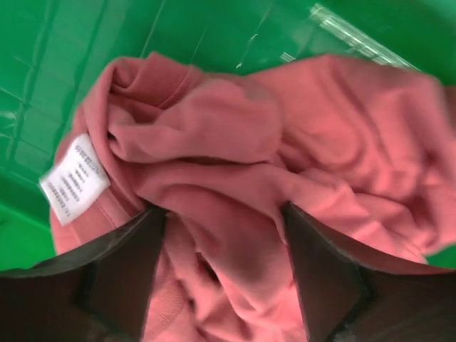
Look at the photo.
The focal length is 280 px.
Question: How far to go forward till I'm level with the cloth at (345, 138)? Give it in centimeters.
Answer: 4.1 cm.

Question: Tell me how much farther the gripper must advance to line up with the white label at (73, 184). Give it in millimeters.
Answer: 7 mm.

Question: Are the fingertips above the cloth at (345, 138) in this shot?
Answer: No.

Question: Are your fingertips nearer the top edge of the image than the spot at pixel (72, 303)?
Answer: Yes.

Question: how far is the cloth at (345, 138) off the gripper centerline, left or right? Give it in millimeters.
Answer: Right by 73 mm.

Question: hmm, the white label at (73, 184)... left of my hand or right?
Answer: Left.

